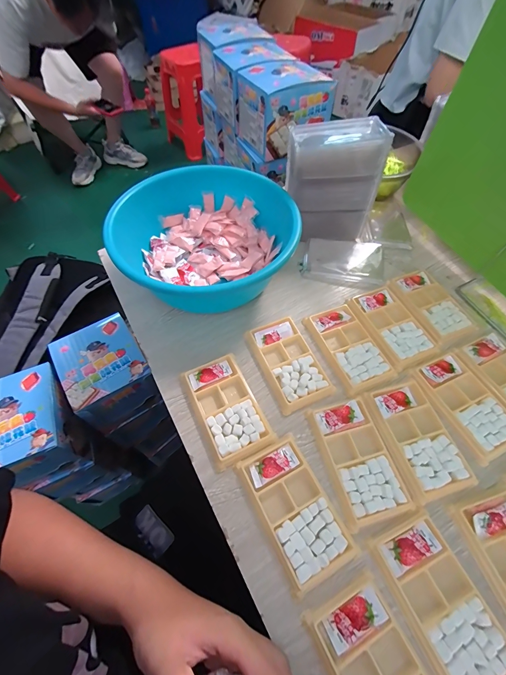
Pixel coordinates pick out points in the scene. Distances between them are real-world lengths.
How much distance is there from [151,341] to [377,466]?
1.151 ft

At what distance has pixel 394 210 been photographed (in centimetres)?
65.9

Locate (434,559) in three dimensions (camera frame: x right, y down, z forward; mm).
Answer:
(182, 223, 304)

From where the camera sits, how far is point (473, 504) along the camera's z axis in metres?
0.333

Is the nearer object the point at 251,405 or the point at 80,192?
the point at 251,405

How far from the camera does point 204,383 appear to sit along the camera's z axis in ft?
1.343

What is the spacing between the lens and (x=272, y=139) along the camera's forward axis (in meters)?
0.667

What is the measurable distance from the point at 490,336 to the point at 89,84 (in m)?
2.404

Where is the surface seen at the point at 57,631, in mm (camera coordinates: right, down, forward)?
(-157, 236, 242)

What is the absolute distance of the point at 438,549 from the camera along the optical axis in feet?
1.019

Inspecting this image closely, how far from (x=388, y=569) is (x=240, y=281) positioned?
353 mm

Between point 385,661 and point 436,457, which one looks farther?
point 436,457

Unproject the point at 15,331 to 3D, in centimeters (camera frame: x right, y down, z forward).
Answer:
(-66.3, -1.6, 84.4)

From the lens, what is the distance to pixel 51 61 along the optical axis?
4.953 ft

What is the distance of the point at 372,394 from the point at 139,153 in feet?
6.647

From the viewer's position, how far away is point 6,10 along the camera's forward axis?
1011mm

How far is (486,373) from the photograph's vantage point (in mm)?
424

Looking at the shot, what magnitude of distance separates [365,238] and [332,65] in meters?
2.268

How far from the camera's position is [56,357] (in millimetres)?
583

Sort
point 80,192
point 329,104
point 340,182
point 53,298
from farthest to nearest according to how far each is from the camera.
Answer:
point 80,192 > point 53,298 > point 329,104 > point 340,182

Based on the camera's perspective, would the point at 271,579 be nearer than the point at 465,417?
Yes

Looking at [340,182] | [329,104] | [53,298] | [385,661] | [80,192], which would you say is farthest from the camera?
[80,192]

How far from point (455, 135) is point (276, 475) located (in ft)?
2.048
